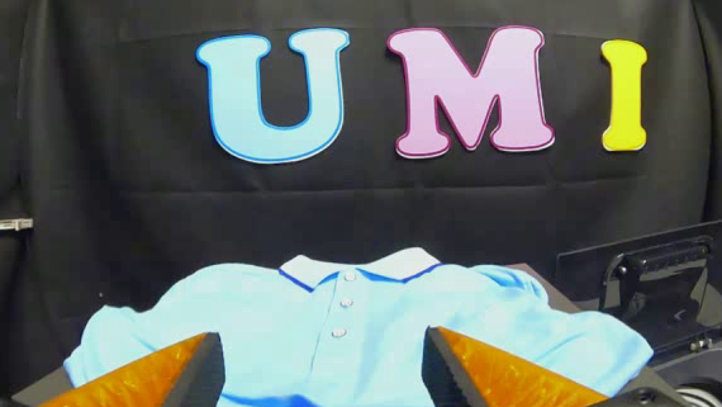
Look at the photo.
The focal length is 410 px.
> Less than 0.11m from the camera: is that where the light blue polo shirt at pixel 354,346 is?
No.
> is the point at 20,94 closer than 0.4m to the camera
No.
> Who's closer to the camera, the point at 612,387 or the point at 452,166?
The point at 612,387.
> quick check: the point at 380,378 or the point at 176,74 closer to cam?
The point at 380,378.
> From the viewpoint of this shot, is the black cloth wall at pixel 314,202 under 2m away?
Yes.
> From where this photo was taken, how far away is the point at 345,159?
0.863m.
> distance from camera to the point at 623,274?
0.450m.
